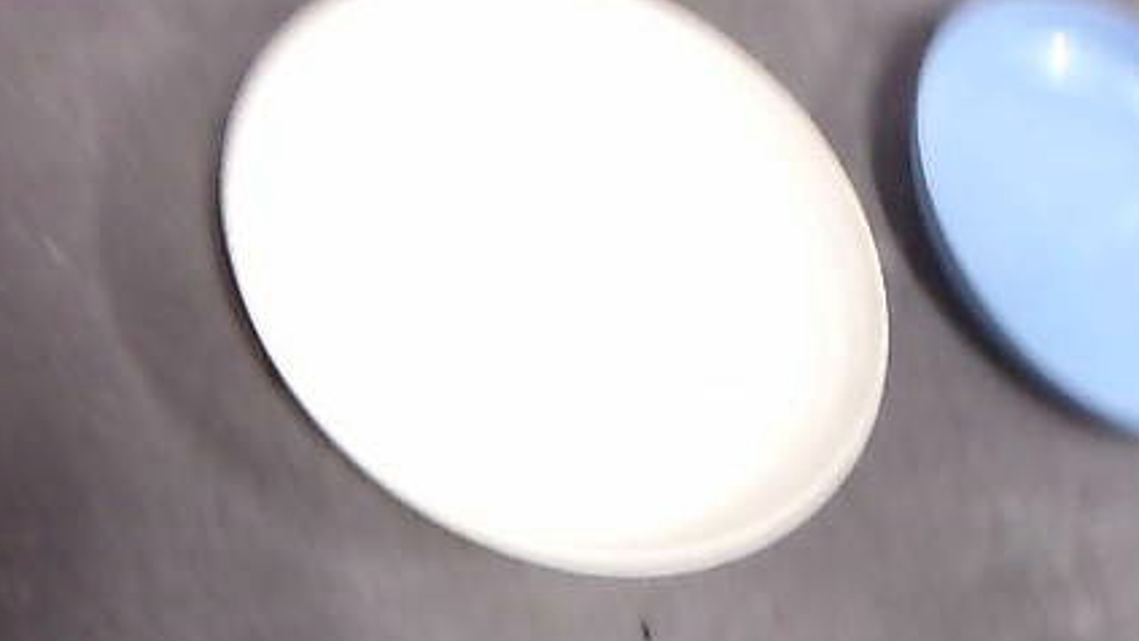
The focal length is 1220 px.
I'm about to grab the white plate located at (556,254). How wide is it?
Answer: Roughly 202 millimetres.
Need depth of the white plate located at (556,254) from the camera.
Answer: 376 millimetres, roughly.
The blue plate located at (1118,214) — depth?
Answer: Maybe 496 millimetres.
